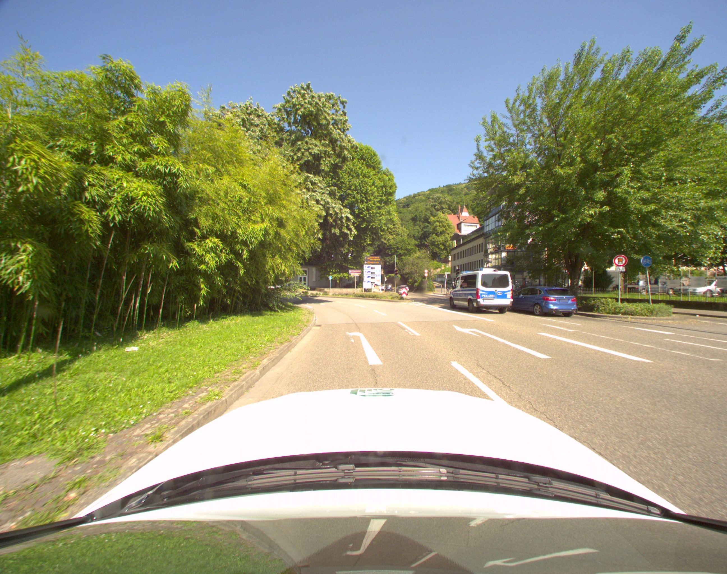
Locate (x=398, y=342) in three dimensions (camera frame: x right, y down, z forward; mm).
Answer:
(787, 1502, 7283)

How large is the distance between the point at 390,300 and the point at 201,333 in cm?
2037

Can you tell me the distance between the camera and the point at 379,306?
20563 mm

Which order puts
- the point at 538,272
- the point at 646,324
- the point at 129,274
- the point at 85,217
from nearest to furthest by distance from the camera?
the point at 85,217 < the point at 129,274 < the point at 646,324 < the point at 538,272

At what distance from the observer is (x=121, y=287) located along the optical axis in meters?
6.64

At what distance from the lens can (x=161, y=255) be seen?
6.50 m

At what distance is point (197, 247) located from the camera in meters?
8.21

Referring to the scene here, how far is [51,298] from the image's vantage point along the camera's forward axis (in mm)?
5069

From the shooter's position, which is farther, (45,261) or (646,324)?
(646,324)

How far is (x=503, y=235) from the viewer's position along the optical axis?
18405 millimetres

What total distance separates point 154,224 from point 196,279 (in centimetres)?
244

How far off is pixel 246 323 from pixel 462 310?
1261 cm

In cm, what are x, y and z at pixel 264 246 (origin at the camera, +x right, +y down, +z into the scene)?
(-464, -172, 1216)

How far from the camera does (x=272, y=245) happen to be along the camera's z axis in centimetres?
1232

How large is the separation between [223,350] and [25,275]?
9.82ft

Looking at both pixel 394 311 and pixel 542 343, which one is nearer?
pixel 542 343

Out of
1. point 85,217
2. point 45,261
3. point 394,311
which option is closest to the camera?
point 45,261

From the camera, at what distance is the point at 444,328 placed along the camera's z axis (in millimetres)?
9396

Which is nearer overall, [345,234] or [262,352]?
[262,352]

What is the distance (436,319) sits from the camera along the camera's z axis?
11.8 m

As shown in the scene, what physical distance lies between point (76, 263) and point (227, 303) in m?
7.53

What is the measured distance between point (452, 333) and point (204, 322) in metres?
8.30

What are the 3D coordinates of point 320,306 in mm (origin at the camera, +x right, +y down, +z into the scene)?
(-3747, 1630, 21294)
